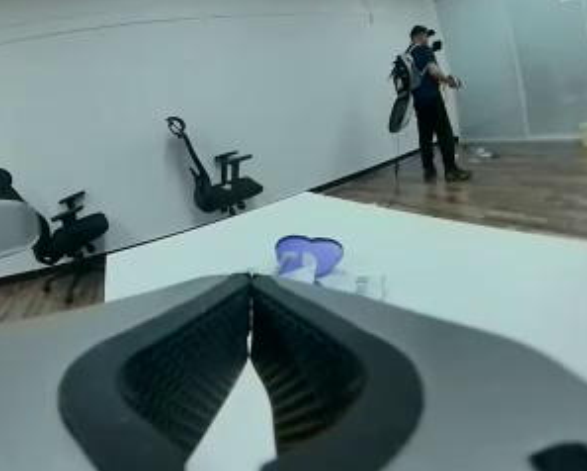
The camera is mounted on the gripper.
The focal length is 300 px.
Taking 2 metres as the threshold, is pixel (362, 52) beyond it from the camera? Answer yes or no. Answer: yes
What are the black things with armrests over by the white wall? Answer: Office chairs
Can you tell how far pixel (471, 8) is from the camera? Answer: around 3.19 metres
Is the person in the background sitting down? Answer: No, they're standing
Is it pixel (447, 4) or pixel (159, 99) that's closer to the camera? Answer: pixel (159, 99)
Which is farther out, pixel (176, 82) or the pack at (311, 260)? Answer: pixel (176, 82)
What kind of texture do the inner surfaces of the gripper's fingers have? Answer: Ridged, grid-like texture
